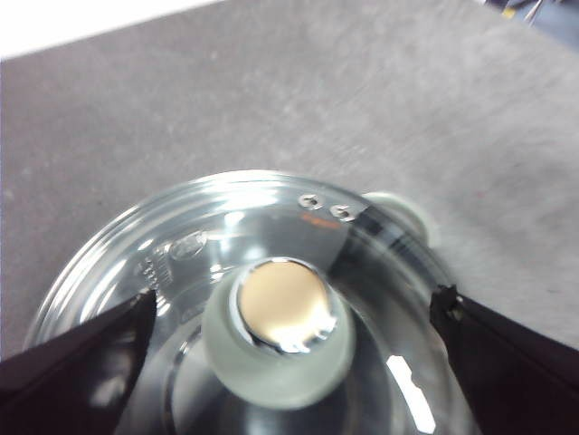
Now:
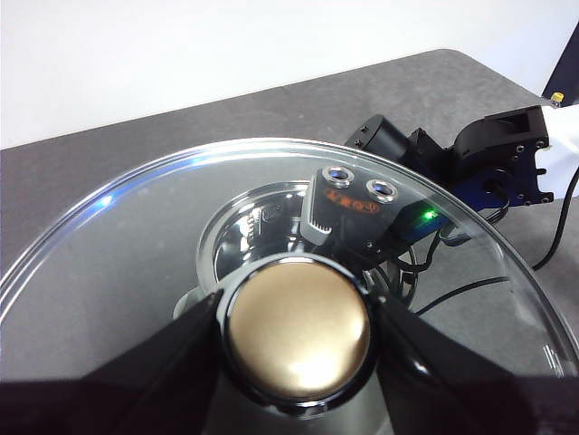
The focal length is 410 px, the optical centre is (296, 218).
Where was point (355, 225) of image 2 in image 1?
out of view
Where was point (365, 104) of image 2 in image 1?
[302, 34]
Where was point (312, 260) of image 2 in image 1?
moved
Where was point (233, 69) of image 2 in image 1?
out of view
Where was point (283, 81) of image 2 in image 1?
[181, 2]
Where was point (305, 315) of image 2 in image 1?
moved
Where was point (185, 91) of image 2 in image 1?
[22, 25]
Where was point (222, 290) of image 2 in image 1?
moved
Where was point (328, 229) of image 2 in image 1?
out of view
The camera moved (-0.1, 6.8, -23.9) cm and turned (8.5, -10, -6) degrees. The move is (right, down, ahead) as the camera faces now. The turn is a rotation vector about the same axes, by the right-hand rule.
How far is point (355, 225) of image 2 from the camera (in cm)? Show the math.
In image 1: out of view, so can't triangulate
Depth ≈ 21.4 cm
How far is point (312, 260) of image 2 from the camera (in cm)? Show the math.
In image 1: it moved, so can't triangulate
Depth ≈ 11.8 cm
